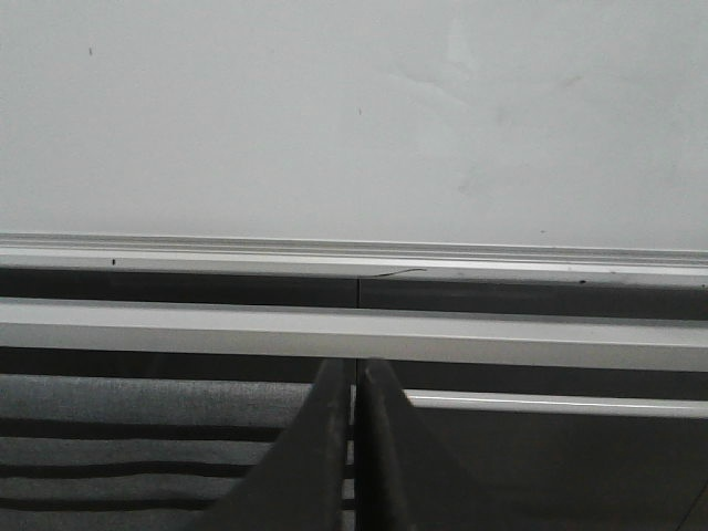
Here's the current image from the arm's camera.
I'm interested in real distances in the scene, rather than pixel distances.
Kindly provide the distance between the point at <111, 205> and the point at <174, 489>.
about 22.2 centimetres

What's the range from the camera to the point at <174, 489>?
about 37.3 centimetres

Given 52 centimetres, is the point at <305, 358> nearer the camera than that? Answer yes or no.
yes

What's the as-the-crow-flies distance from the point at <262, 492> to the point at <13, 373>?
about 31.9 centimetres

